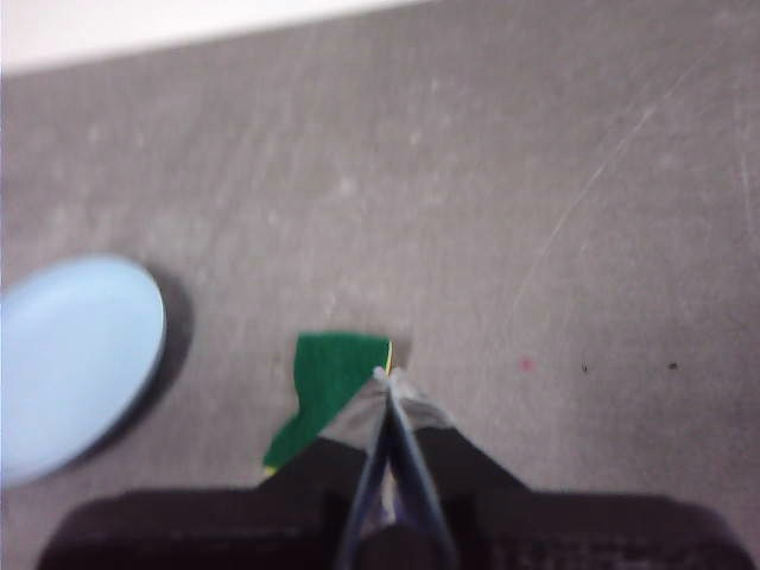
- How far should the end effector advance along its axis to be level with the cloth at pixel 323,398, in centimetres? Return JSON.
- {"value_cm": 18.0}
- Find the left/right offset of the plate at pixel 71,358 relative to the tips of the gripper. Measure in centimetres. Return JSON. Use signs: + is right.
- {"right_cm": -26.2}
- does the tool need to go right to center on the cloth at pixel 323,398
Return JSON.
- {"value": false}
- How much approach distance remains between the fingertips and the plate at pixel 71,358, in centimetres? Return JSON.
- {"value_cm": 27.8}
